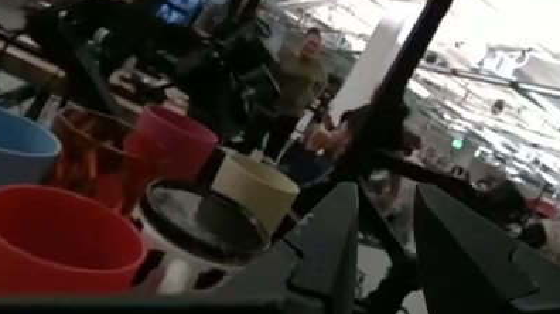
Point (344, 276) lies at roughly 6.9 cm from the camera.
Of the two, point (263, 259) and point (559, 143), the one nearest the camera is point (263, 259).
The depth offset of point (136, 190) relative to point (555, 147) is -447.2 cm.
